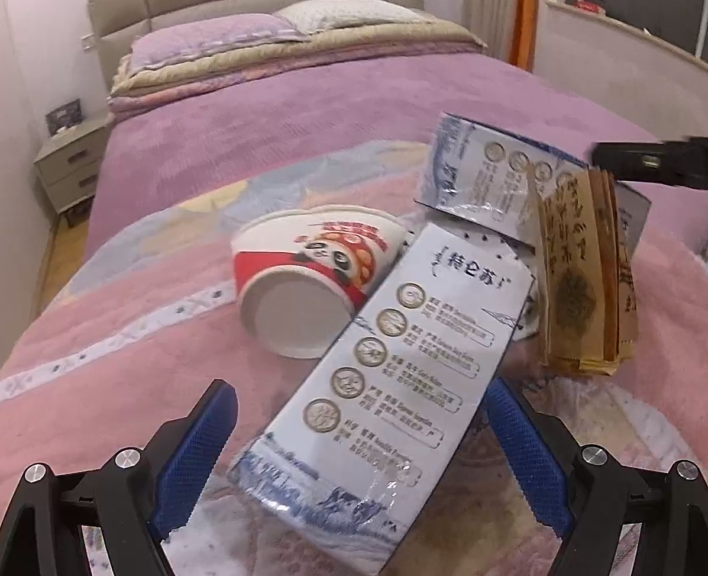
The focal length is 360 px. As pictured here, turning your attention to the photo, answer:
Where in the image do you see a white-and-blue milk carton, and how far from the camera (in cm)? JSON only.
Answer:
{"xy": [391, 388], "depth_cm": 11.6}

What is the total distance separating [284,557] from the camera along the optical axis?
0.111m

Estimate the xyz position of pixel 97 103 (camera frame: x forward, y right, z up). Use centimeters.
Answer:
(145.0, -143.1, 101.2)

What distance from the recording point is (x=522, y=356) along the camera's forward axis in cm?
16.5

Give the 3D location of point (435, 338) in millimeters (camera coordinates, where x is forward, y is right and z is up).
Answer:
(127, 29, -18)

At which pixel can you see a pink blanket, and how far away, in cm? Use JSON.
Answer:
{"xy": [86, 369], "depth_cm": 15.8}

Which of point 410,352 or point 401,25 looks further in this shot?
point 401,25

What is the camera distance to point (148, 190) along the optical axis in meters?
0.650

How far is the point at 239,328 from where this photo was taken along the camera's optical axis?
0.176 metres

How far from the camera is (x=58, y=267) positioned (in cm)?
125.7

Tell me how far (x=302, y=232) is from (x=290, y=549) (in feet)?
0.449

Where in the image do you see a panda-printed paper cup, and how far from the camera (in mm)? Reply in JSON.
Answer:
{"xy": [304, 280], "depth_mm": 139}

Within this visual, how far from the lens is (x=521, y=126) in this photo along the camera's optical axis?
2.677ft

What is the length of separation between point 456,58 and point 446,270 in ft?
5.465

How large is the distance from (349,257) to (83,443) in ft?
0.533

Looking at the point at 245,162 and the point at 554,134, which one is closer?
the point at 245,162

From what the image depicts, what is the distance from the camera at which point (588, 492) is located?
5.8cm

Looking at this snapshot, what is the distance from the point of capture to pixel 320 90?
3.303ft

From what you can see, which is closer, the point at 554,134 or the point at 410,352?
the point at 410,352

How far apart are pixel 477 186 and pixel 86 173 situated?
1.944 meters
